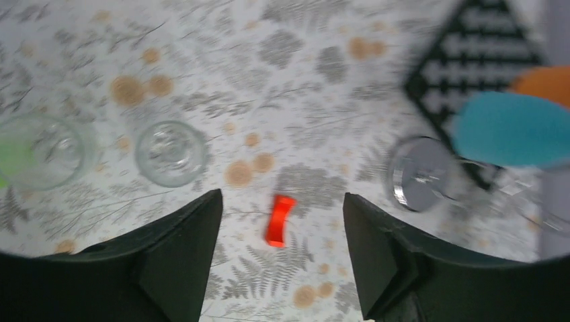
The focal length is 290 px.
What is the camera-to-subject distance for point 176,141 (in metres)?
0.392

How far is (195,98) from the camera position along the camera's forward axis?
39.6cm

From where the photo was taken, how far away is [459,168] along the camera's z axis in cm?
58.6

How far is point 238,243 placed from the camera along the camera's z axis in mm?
435

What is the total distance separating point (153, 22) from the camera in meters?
0.370

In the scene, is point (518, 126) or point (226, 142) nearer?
point (518, 126)

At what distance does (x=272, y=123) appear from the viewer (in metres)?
0.438

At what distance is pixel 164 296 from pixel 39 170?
14.49 inches

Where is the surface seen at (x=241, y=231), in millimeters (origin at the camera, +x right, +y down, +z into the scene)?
(-67, 102, 435)

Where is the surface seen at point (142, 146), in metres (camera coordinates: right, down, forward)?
(-0.189, -0.023, 0.378)

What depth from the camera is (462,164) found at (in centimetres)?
58.0

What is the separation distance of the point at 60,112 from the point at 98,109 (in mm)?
40

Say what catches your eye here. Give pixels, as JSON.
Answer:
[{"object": "green-footed glass", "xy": [40, 151]}, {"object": "clear wine glass", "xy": [170, 151]}]

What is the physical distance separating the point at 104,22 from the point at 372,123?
1.359ft

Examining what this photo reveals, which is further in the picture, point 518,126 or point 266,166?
point 266,166

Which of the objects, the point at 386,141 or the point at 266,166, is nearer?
the point at 266,166

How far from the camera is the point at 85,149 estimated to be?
35.5 cm

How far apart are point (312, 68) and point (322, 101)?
0.178 ft
